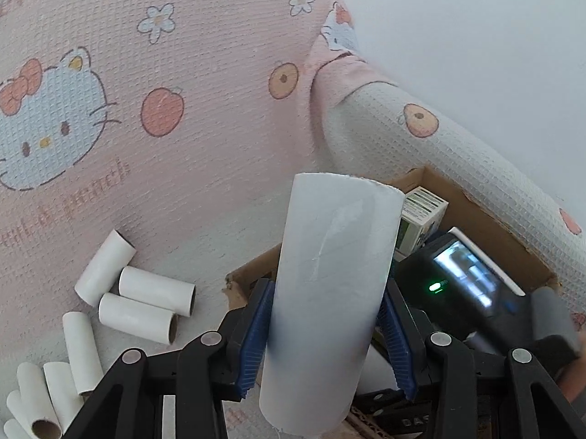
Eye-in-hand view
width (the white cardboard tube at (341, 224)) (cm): 4
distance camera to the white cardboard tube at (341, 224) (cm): 9
